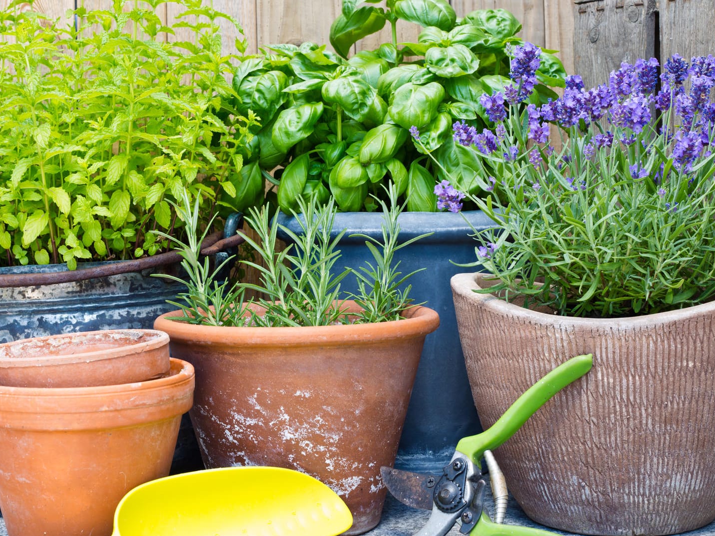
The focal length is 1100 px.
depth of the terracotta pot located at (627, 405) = 28.3 inches
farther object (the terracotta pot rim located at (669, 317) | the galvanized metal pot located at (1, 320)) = the galvanized metal pot
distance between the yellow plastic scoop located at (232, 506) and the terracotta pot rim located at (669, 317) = 12.3 inches
